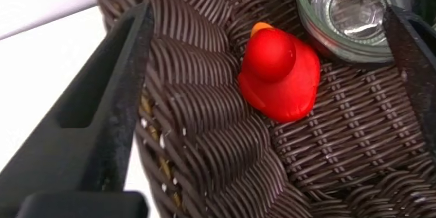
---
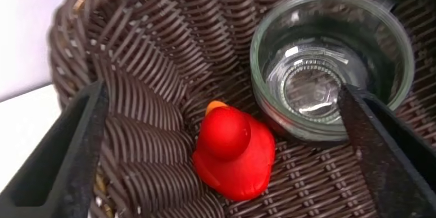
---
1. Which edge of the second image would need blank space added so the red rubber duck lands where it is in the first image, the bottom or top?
bottom
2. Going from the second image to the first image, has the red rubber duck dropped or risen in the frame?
risen
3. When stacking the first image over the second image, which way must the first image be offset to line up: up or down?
down
